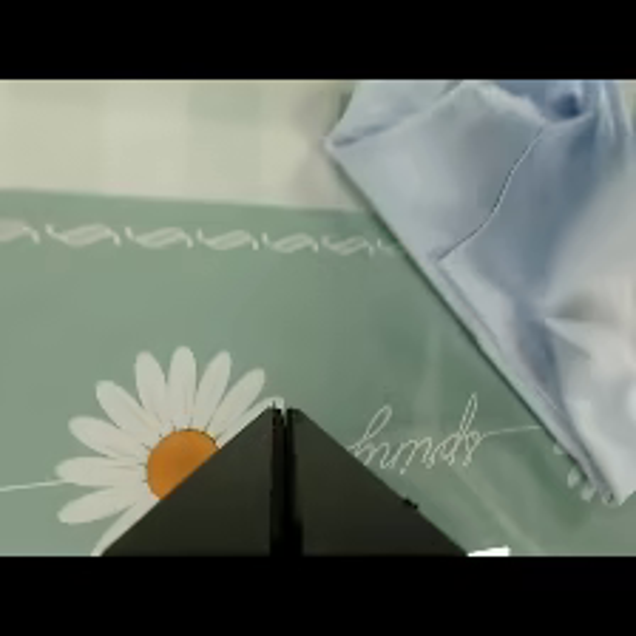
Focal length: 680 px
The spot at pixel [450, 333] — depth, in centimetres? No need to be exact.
Close to 40 cm.
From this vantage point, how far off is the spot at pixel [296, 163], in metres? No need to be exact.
I'd estimate 0.35 m.
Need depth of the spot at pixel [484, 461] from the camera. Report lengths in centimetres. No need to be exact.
Maybe 42 cm.
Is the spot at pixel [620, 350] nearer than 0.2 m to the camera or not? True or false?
False
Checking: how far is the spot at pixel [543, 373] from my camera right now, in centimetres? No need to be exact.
44 cm.
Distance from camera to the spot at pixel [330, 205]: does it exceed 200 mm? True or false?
True
